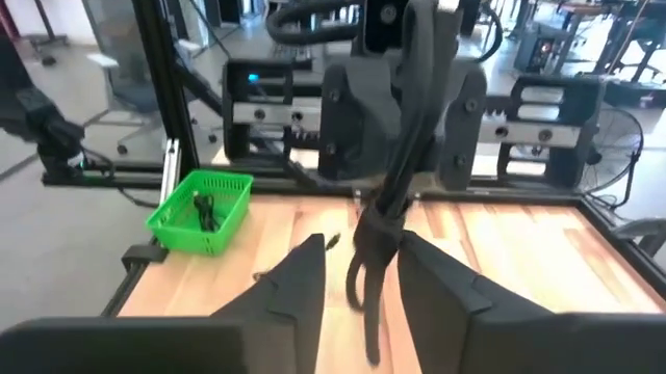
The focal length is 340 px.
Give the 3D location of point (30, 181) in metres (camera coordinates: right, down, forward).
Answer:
(-1.852, -0.049, 2.065)

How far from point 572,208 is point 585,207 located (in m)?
0.020

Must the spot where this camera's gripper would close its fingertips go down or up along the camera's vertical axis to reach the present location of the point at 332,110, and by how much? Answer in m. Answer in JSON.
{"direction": "up", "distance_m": 0.055}

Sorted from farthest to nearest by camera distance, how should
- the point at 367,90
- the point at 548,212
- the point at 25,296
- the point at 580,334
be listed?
the point at 25,296, the point at 548,212, the point at 367,90, the point at 580,334

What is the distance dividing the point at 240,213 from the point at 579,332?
21.19 inches

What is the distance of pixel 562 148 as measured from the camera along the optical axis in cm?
17.1

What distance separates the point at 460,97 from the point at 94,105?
3811mm

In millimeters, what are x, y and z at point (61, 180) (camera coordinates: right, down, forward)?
(-502, -17, 625)

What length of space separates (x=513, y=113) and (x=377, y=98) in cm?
8.1

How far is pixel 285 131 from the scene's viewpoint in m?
0.186

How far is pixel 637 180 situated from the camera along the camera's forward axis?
240.0cm

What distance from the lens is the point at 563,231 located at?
573 mm

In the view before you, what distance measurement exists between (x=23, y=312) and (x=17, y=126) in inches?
46.25

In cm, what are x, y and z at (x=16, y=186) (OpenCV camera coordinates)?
(-189.7, -1.7, 201.8)

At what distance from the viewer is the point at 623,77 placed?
369.6 centimetres

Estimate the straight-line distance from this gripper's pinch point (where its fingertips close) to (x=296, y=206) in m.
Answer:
0.503

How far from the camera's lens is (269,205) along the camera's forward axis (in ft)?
1.991

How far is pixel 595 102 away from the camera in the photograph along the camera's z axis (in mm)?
169

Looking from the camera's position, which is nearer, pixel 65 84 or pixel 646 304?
pixel 646 304

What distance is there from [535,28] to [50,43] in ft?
21.470

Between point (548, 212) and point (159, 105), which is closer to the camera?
point (159, 105)

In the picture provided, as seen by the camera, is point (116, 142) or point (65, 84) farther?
point (65, 84)

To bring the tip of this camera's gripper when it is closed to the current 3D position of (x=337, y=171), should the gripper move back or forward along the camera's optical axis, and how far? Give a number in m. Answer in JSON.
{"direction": "forward", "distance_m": 0.053}

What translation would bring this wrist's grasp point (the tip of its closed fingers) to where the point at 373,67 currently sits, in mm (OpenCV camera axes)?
(8, -72, 37)

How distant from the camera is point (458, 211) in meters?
0.610

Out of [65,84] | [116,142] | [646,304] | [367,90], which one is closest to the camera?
[367,90]

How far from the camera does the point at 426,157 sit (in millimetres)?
96
